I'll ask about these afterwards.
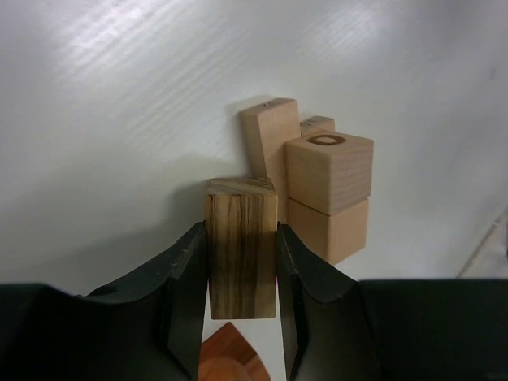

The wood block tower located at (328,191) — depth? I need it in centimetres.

13.9

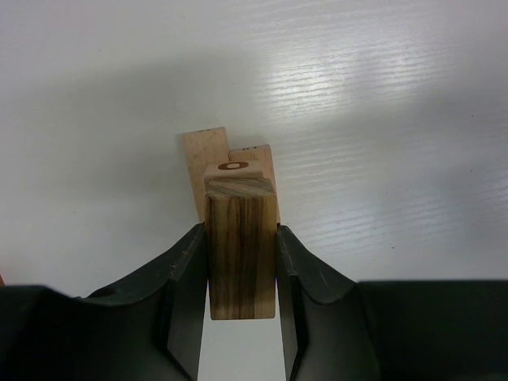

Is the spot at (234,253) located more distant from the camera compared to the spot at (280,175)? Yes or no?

No.

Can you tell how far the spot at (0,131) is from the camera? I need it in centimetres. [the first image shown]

10.2

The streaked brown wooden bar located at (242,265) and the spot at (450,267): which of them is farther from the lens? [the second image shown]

spot at (450,267)

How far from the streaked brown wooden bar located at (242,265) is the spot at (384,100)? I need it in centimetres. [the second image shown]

13.1

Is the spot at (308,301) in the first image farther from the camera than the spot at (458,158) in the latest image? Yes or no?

No.

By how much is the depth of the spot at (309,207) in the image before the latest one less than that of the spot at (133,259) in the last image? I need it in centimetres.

6.1

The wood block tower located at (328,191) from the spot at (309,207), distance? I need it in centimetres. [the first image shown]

1.7

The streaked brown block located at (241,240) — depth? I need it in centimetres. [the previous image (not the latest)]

13.2

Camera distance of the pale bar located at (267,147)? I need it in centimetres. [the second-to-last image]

14.9

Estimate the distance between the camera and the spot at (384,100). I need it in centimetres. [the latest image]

18.9

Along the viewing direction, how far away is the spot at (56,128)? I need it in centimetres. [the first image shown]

11.0

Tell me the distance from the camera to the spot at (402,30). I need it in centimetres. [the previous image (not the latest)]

19.7

